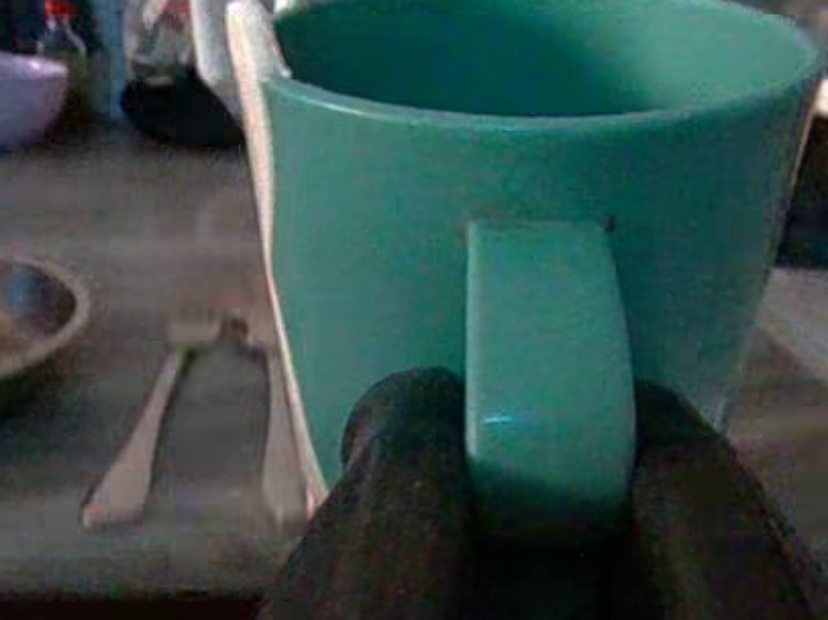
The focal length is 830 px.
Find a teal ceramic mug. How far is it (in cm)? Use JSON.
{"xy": [525, 180], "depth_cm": 8.2}
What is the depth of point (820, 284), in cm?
50.2
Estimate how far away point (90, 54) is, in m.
0.78
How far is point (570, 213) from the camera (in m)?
0.08
